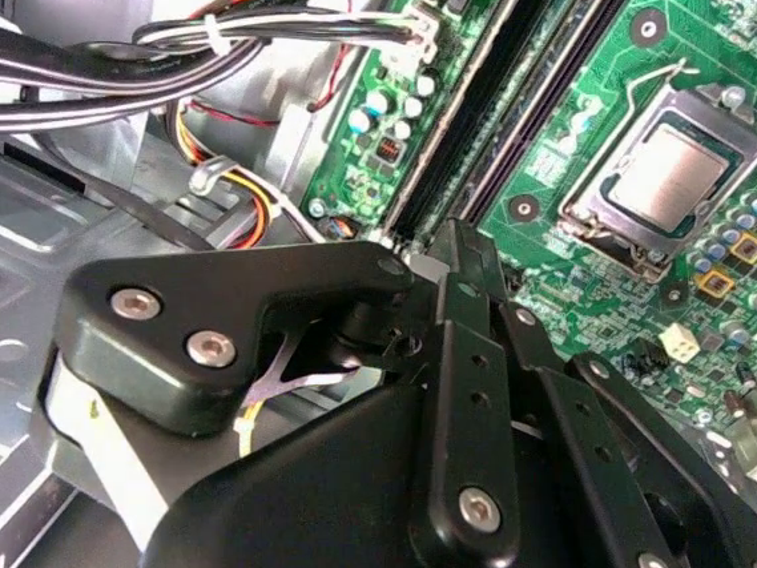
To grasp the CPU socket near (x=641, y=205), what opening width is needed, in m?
0.066
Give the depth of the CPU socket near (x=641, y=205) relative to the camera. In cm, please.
20.0
